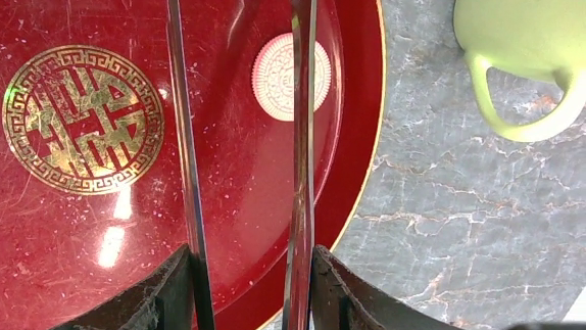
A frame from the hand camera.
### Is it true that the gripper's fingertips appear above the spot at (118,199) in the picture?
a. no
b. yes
a. no

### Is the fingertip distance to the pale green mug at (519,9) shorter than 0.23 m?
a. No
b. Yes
b. Yes

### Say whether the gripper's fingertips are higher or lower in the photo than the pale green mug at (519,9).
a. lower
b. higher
a. lower

